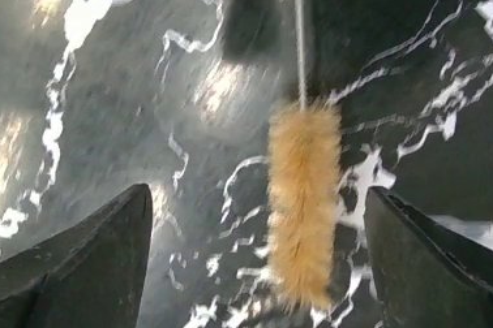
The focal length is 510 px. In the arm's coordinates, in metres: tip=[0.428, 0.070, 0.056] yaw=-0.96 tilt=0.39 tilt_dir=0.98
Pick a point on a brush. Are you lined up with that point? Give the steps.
Brush: at (305, 136)
Where the gripper would land: (272, 135)
Offset right in the image: about 0.011 m
Offset up in the image: about 0.002 m
Image right, in the arm's axes = (cos(yaw), sin(yaw)) = (cos(-0.96), sin(-0.96)) = (0.574, -0.819)
Image up, in the arm's axes = (-sin(yaw), cos(yaw)) = (0.819, 0.574)
Move = offset right * image right + offset up * image up = 0.011 * (0.574, -0.819) + 0.002 * (0.819, 0.574) = (0.008, -0.008) m
New position = tip + move = (0.428, 0.070) + (0.008, -0.008) = (0.436, 0.062) m
Length of the move = sqrt(0.008^2 + (-0.008)^2) = 0.011 m
Lined up (within 0.02 m)? 0.011 < 0.02, so yes
